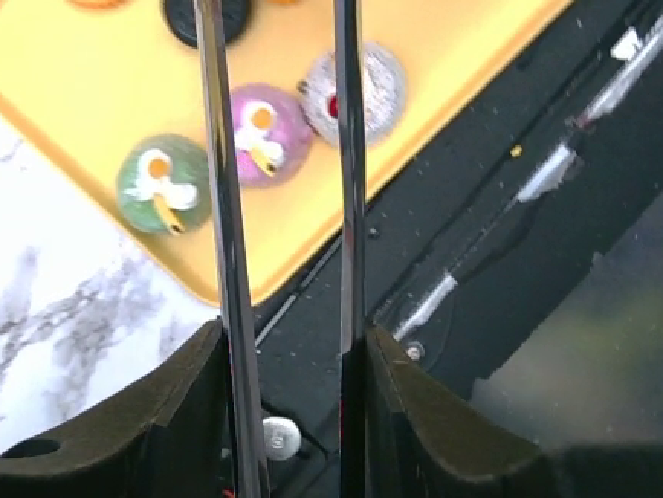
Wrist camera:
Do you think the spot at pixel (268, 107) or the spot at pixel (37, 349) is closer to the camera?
It's the spot at pixel (268, 107).
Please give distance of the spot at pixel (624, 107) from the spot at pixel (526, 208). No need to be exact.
I'd say 7 centimetres.
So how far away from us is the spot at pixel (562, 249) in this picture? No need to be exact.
The camera is 35 centimetres from the spot at pixel (562, 249).
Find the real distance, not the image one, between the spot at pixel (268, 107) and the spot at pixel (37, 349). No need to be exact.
It's about 21 centimetres.
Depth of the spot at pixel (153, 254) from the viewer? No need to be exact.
It's roughly 34 centimetres from the lens.
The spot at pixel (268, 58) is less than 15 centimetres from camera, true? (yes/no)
No
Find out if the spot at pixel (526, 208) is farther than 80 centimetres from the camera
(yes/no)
No
